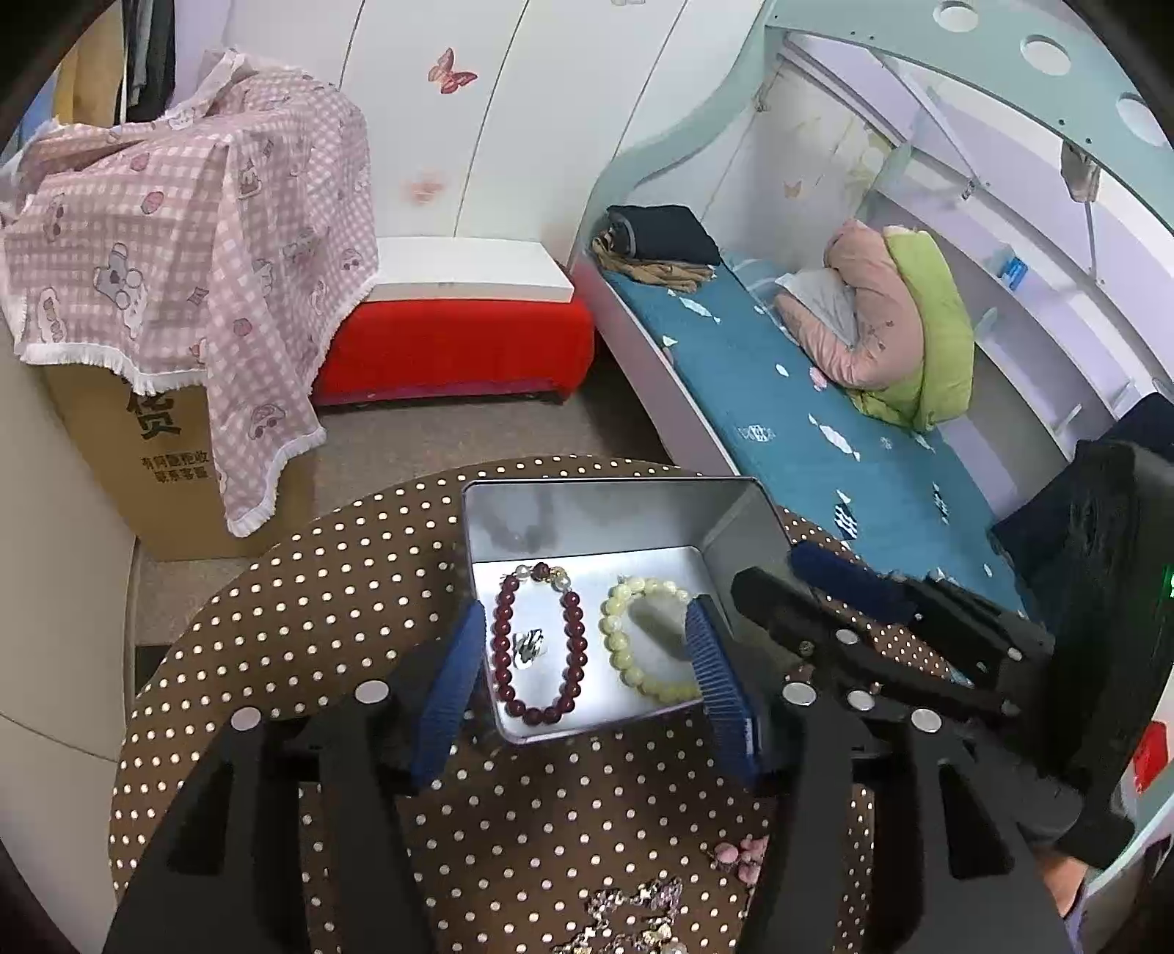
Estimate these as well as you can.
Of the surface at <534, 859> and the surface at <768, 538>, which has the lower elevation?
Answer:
the surface at <534, 859>
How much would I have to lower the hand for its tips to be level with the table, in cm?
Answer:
around 8.4 centimeters
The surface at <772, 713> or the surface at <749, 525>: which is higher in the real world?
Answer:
the surface at <772, 713>
